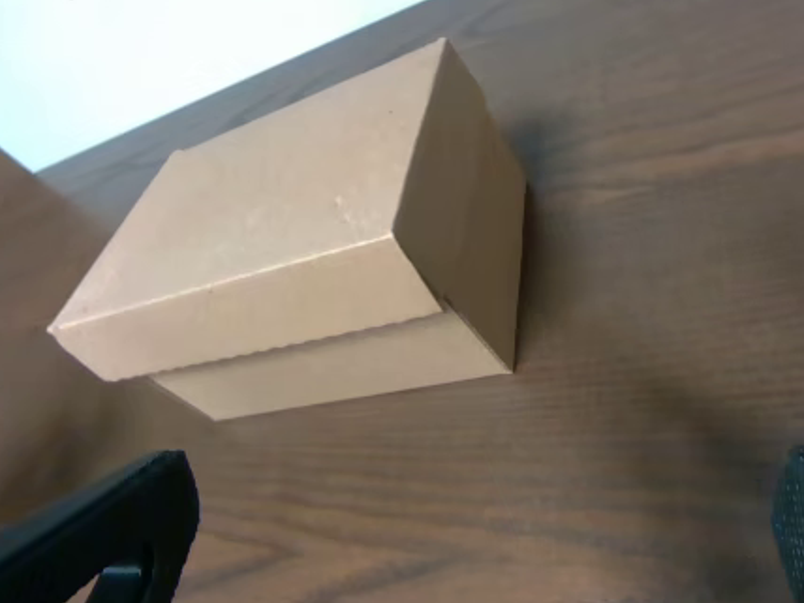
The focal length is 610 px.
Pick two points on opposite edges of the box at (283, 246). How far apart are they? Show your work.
Actual span ≈ 15.5 cm
Edges: (234, 130), (348, 398)
Span in pixels = sqrt((348 - 234)^2 + (398 - 130)^2) = 291 px
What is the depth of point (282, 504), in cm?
29.1
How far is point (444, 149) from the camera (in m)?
0.257
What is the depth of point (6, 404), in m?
0.488
